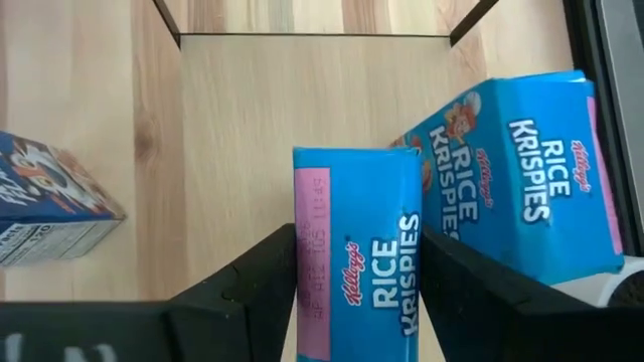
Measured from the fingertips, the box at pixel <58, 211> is 16.8 cm away.
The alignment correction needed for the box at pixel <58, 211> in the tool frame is 15.4 cm left and 2.0 cm down.
